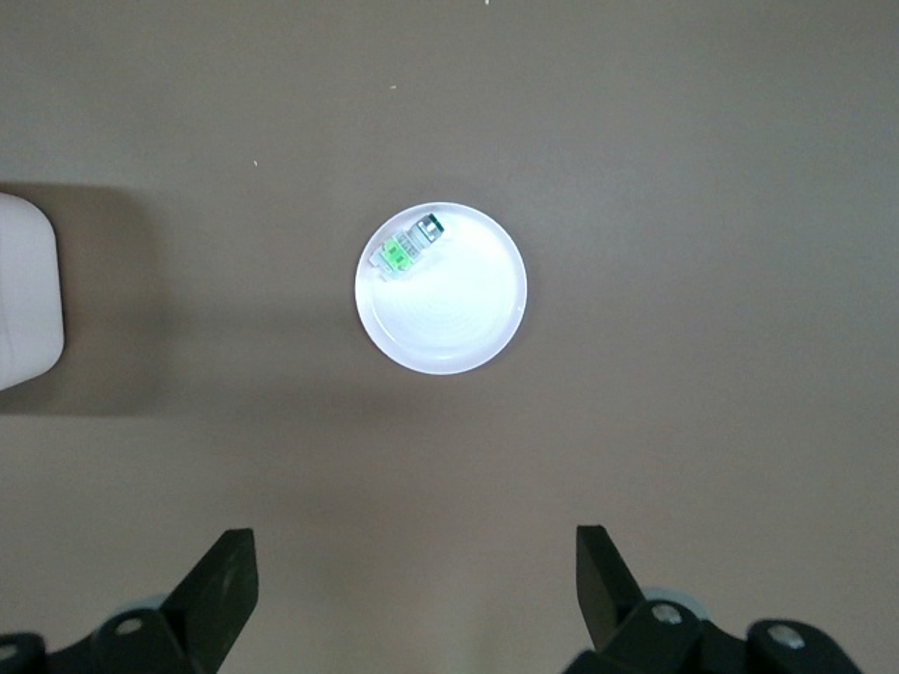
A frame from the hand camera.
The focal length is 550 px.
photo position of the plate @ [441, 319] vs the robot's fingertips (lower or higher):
higher
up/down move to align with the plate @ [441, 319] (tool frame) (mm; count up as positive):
30
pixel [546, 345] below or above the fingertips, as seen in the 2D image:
above
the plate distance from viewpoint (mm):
602
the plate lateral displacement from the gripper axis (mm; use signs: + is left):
-3
